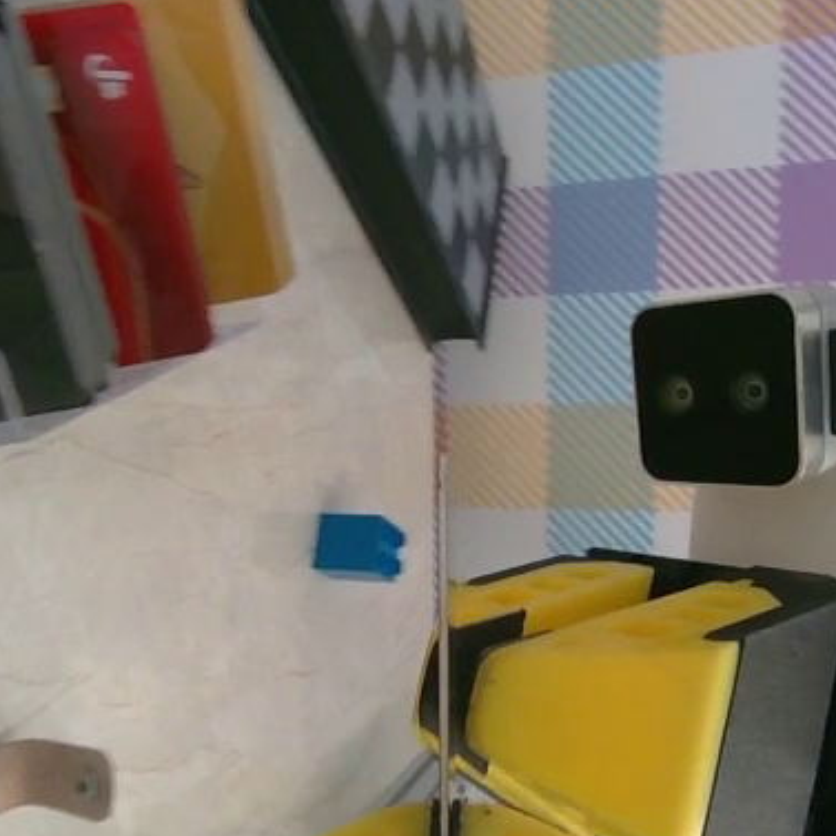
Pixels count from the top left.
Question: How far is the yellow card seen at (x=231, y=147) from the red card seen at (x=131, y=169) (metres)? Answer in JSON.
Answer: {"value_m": 0.033}

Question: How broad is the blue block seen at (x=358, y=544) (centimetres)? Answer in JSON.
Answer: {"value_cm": 4.8}

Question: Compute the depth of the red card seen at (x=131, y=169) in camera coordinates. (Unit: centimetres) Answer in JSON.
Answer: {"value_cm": 23.6}

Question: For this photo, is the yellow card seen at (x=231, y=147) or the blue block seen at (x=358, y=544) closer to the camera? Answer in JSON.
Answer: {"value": "yellow card"}

